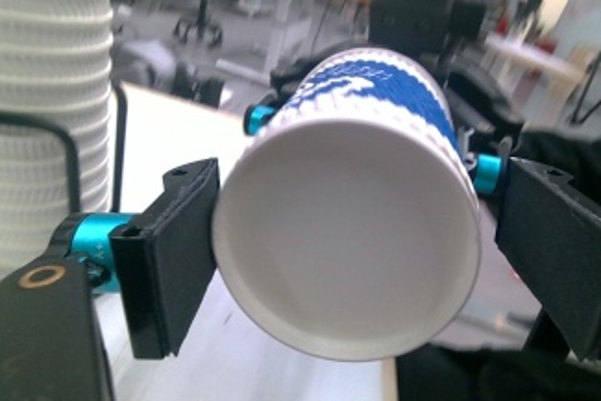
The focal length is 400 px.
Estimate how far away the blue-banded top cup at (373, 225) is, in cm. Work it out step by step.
Actual span ≈ 5.2 cm
Endpoints: (263, 130), (462, 303)
Span in the image = √((462 - 263)² + (303 - 130)²) = 264 px
Distance from the camera = focal length · actual span / span in the image = 400 · 5.2 / 264 = 7.9 cm
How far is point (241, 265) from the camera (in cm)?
8.4
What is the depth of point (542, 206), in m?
0.086
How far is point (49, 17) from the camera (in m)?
0.182
